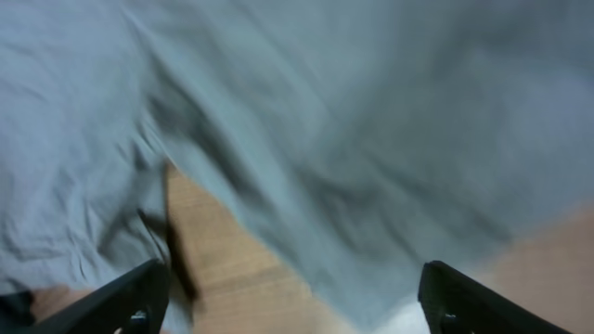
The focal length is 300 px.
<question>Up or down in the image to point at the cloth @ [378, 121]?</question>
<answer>up</answer>
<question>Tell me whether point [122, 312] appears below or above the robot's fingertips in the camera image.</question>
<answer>below</answer>
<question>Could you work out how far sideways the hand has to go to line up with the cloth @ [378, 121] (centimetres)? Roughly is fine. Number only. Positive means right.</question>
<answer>5</answer>
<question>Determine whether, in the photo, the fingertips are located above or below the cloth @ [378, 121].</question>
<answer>below</answer>
